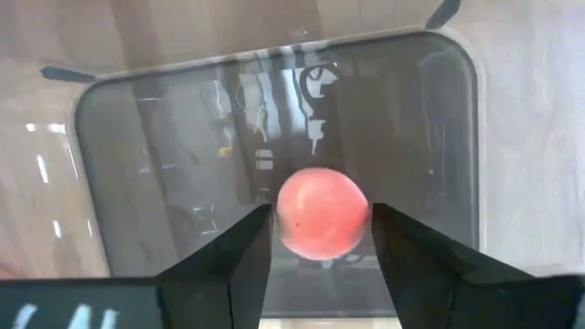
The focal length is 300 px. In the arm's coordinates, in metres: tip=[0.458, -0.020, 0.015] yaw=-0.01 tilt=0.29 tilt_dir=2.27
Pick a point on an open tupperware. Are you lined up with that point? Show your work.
Open tupperware: at (138, 184)
Going straight down, the gripper lands at: (327, 215)
Error right in the image ≈ -0.090 m
Error up in the image ≈ 0.005 m
Image right, in the arm's axes = (cos(yaw), sin(yaw)) = (cos(-0.01), sin(-0.01)) = (1.000, -0.010)
Image up, in the arm's axes = (-sin(yaw), cos(yaw)) = (0.010, 1.000)
Move = error right · image right + error up · image up = -0.090 · (1.000, -0.010) + 0.005 · (0.010, 1.000) = (-0.090, 0.006) m
Target = tip + move = (0.458, -0.020) + (-0.090, 0.006) = (0.368, -0.014) m
Distance to move = √((-0.090)² + 0.006²) = 0.090 m
Lined up (within 0.02 m)? 0.090 ≥ 0.02, so no
